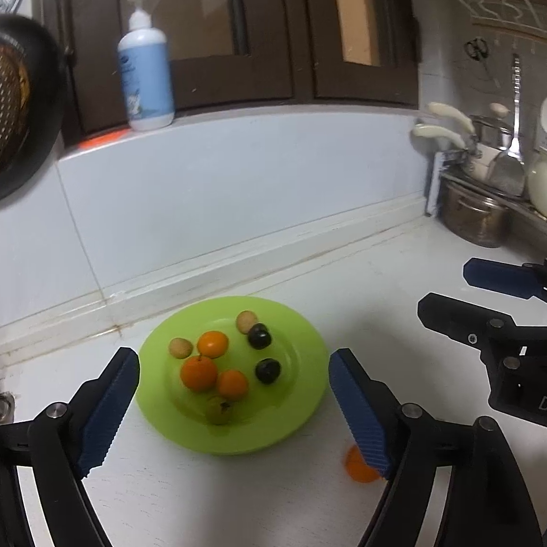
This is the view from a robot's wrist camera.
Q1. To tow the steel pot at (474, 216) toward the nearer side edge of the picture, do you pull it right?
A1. yes

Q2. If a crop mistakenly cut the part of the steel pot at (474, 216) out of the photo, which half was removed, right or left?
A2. right

